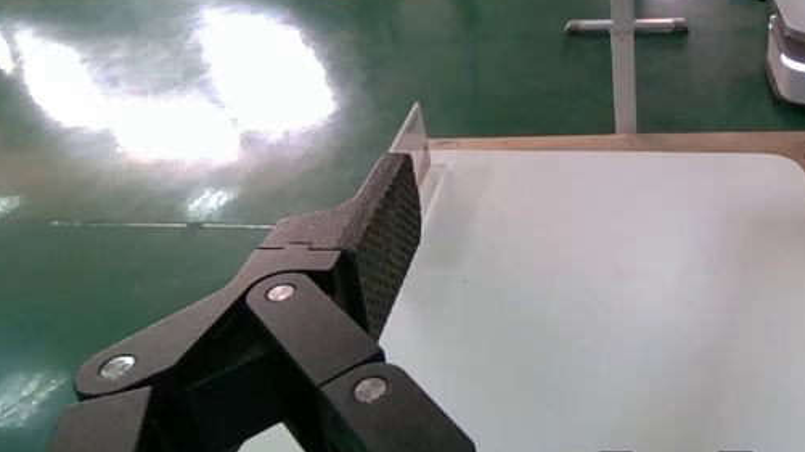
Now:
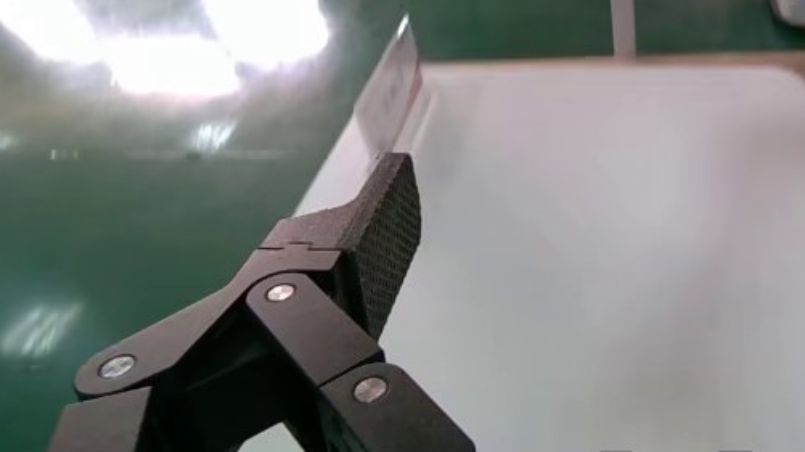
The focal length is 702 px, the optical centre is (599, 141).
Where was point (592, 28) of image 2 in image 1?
[594, 105]
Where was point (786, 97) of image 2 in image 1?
[785, 178]
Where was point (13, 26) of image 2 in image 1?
[25, 93]
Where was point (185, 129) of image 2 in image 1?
[188, 199]
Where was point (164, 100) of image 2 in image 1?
[169, 169]
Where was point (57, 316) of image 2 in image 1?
[45, 388]
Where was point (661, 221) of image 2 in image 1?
[664, 303]
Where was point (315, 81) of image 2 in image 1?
[320, 152]
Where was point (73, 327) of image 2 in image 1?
[60, 400]
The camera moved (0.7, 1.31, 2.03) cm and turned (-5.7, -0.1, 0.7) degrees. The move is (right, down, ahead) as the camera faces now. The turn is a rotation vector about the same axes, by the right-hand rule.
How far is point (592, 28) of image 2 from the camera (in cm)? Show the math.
In image 1: (594, 105)
Lens distortion: small
Corrected for the turn = (594, 105) rotated by (5.7, 0.1, -0.7) degrees = (594, 34)
Shift in y = 34 − 28 = 6 px, too small to triangulate
Estimated depth ≈ 265.3 cm
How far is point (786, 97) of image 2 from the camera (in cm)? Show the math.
In image 1: (785, 178)
Lens distortion: small
Corrected for the turn = (785, 178) rotated by (5.7, 0.1, -0.7) degrees = (786, 106)
Shift in y = 106 − 97 = 9 px, too small to triangulate
Estimated depth ≈ 88.2 cm
